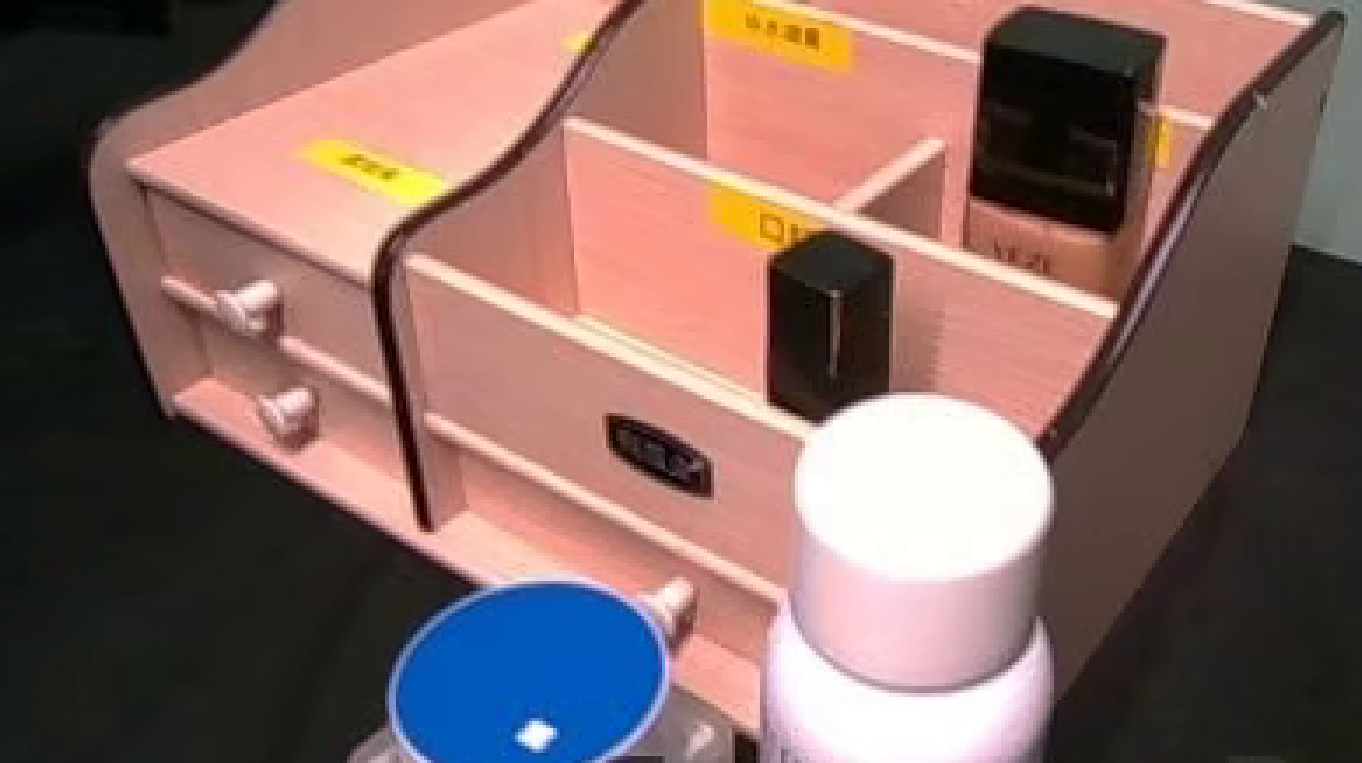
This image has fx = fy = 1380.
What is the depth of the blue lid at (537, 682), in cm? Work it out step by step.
True size ~ 5.3 cm
Edge pixels: (393, 682), (666, 682)
Size in the image = 666 - 393 = 273 px
Distance from the camera = focal length * true size / size in the image = 1380 * 5.3 / 273 = 26.8 cm
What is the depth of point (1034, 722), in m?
0.194
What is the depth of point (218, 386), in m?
0.418
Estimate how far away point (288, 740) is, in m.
0.319
